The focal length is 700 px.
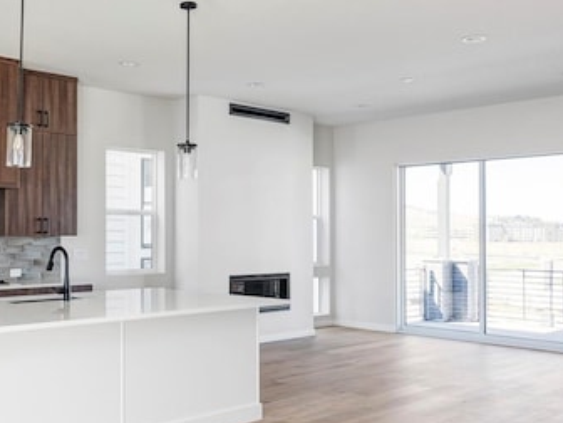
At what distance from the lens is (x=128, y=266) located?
7102mm

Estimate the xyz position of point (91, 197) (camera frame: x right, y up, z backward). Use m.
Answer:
(-1.86, 0.14, -6.70)

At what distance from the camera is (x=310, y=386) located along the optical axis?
570cm

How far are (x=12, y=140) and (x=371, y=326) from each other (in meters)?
6.52

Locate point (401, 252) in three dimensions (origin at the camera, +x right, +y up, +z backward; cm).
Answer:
(148, -52, -908)

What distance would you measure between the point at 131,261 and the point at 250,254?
4.52ft

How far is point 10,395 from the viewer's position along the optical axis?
3310 mm

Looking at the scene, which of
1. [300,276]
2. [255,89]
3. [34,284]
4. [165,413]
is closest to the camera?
[165,413]

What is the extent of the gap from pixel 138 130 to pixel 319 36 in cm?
264

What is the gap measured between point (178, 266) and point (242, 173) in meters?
1.26

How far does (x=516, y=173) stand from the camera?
27.0 feet

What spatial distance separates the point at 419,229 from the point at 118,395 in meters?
5.86

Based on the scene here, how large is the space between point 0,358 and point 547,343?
6341 mm

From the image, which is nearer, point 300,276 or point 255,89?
point 255,89

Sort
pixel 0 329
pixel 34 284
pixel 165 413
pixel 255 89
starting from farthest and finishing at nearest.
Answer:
pixel 255 89 > pixel 34 284 > pixel 165 413 > pixel 0 329

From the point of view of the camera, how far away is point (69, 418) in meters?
3.57

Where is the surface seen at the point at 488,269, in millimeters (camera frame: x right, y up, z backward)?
(2343, -669, -8445)

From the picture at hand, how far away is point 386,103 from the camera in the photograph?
8.03 metres

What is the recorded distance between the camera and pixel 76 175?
6.36 metres

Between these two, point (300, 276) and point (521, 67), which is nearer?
point (521, 67)

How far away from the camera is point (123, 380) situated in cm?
383

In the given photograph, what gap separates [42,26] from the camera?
4732 mm
